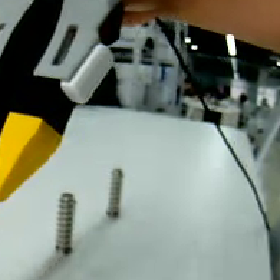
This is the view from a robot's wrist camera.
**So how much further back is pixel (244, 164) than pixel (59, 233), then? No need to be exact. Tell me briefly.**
The gap is 503 mm.

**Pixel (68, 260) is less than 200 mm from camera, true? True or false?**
False.

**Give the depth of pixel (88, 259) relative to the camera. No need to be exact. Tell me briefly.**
Looks like 261 mm.

